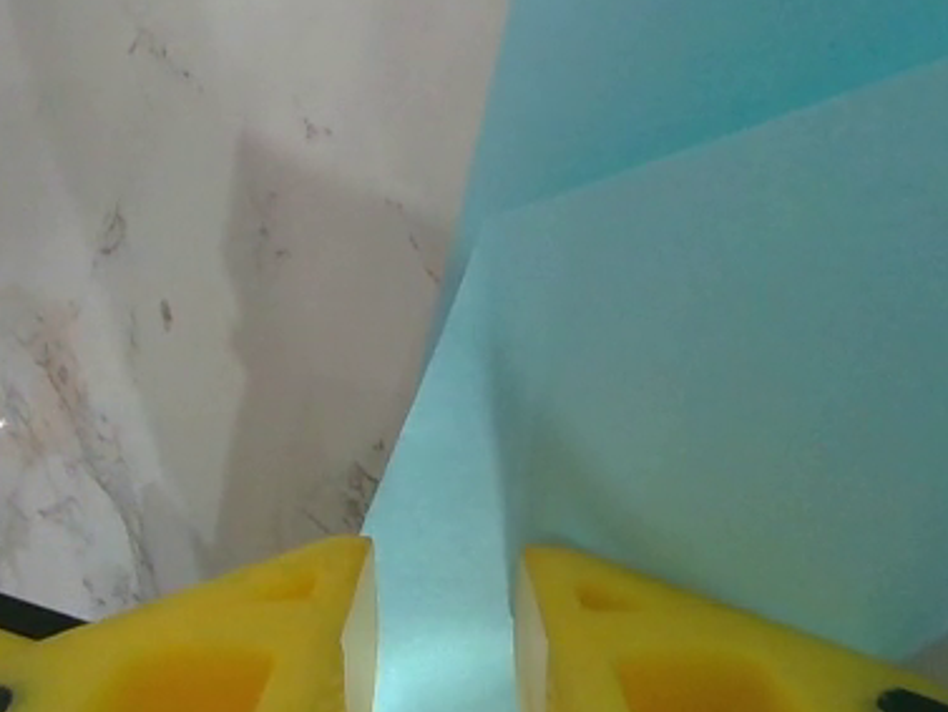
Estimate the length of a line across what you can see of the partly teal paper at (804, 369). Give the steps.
Physical span ≈ 3.9 cm
Endpoints: (724, 141), (903, 651)
Apparent span = sqrt((903 - 724)^2 + (651 - 141)^2) = 541 px
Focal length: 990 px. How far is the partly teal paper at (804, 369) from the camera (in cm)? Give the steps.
Distance from the camera = focal length * physical span / apparent span = 990 * 3.9 / 541 = 7.1 cm
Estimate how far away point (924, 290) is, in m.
0.065
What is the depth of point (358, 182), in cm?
12.3
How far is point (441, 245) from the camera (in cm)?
11.2
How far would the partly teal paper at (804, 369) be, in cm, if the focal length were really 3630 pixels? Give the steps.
Distance from the camera = focal length * physical span / apparent span = 3630 * 3.9 / 541 = 26.2 cm
